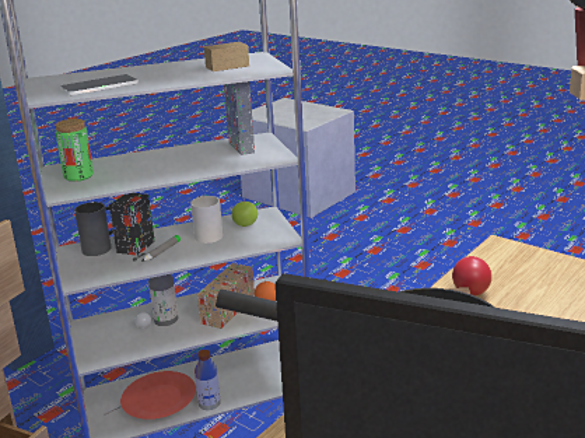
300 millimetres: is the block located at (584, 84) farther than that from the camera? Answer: yes
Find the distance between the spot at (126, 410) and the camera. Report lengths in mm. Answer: approx. 1953 millimetres
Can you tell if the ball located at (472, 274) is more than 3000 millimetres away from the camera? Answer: no
